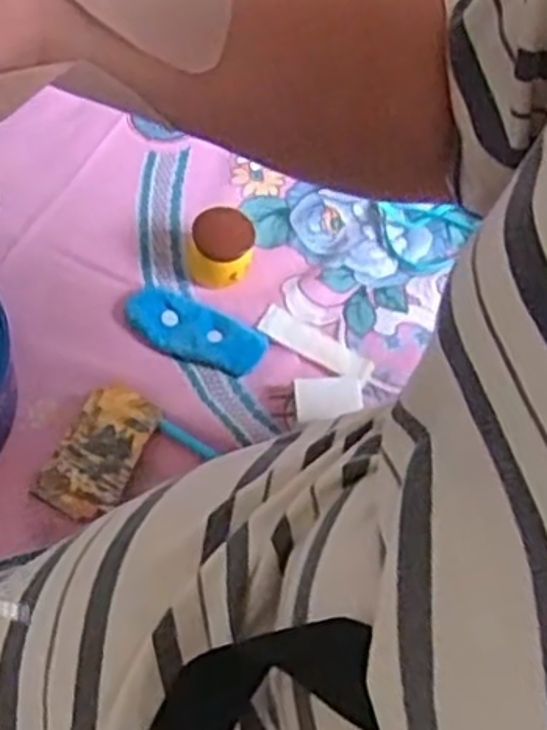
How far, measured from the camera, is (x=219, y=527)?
1.451 ft

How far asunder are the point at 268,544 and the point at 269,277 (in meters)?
0.294

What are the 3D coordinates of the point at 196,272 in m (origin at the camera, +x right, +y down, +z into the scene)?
(-0.061, -0.072, 0.684)

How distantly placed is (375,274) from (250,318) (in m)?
0.104

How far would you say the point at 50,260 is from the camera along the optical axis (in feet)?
2.166

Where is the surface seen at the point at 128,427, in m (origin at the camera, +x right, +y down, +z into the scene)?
(-0.097, 0.041, 0.592)

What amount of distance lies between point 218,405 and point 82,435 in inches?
3.86

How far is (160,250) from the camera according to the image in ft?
2.233

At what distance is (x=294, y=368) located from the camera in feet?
2.108

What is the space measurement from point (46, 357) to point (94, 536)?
0.657ft

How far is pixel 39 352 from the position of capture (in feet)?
2.056

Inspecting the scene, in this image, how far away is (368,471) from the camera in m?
0.409

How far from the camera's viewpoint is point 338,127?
0.373 m

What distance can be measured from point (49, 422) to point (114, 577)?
19.4 cm

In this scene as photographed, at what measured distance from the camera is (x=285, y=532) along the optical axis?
16.67 inches

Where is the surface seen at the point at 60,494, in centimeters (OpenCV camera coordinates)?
(-13.7, 8.2, 56.5)

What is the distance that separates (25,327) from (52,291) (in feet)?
0.121

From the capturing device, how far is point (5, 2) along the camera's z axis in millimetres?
281
